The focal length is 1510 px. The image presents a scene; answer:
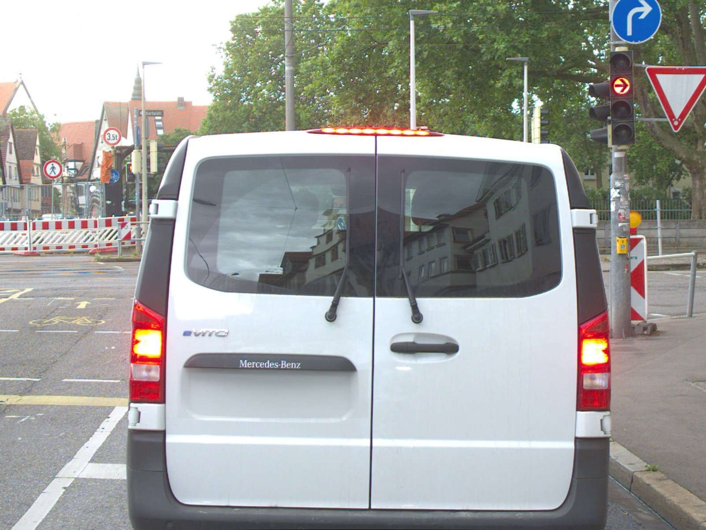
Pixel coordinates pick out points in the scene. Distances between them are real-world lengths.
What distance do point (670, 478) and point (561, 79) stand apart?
1964 inches

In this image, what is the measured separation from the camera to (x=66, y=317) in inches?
791

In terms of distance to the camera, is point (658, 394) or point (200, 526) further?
point (658, 394)

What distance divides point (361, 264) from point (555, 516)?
1152mm

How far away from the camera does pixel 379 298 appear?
5.42m

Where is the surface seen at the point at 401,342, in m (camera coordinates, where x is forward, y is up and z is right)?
(5.44, -0.28, 0.17)

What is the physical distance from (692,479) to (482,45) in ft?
143

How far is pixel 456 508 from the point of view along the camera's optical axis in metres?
5.48

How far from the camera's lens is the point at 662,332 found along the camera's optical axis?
1800 centimetres

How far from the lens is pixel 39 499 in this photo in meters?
8.24

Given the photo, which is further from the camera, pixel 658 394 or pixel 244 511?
pixel 658 394

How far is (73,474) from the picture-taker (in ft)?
29.6

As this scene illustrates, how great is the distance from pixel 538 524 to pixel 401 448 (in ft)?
1.87

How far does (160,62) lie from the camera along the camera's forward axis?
40309mm

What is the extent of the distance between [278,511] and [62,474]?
3.81 meters

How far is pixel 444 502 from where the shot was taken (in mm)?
5480

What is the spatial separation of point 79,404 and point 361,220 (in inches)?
269

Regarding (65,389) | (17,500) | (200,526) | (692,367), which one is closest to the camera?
(200,526)

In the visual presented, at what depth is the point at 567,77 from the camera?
48973mm

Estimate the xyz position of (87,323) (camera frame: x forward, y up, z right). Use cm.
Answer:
(1923, -73, -338)

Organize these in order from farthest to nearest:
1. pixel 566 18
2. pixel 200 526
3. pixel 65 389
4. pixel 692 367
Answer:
1. pixel 566 18
2. pixel 692 367
3. pixel 65 389
4. pixel 200 526

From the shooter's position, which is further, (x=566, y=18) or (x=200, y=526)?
(x=566, y=18)

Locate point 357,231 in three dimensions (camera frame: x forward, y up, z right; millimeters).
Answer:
(5362, 118, 16)
